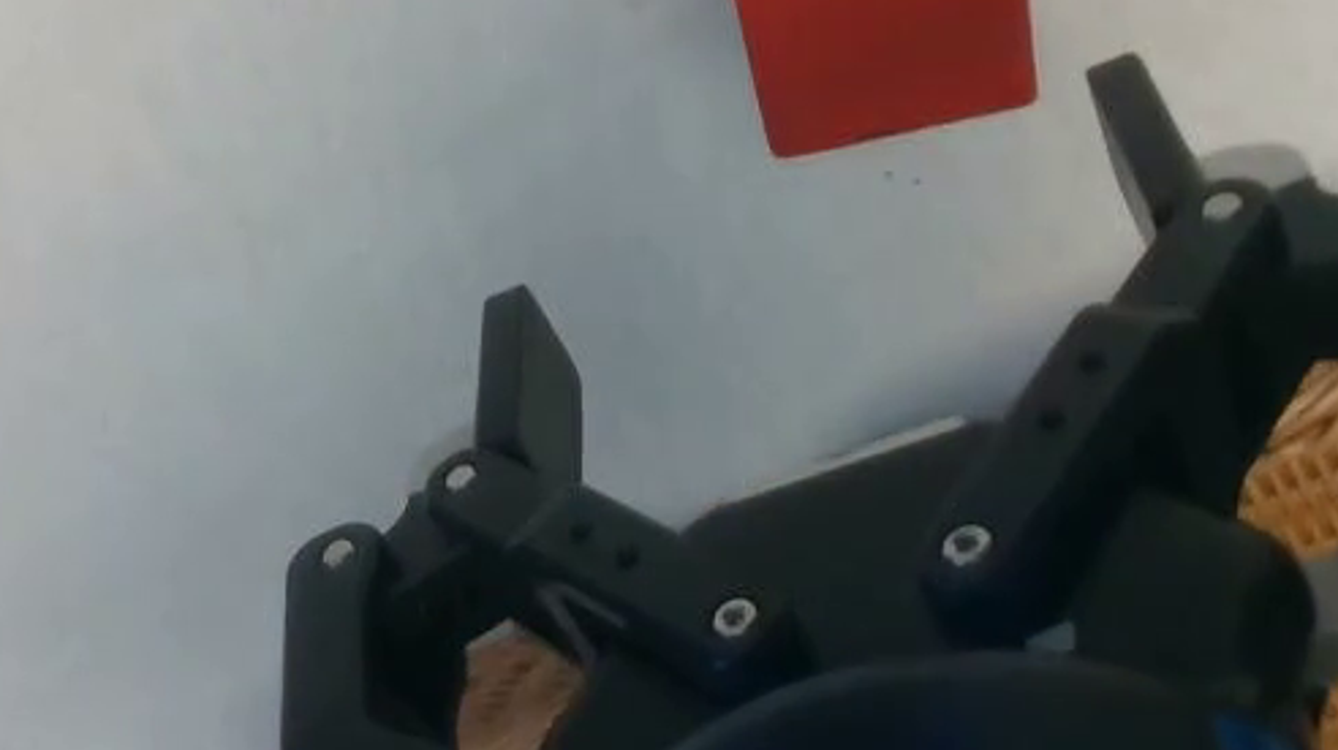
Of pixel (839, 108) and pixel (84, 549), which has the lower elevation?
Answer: pixel (84, 549)
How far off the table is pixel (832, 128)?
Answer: 5.6 cm
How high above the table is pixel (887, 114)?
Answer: 5.6 cm
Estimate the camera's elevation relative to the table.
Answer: 29.8 cm
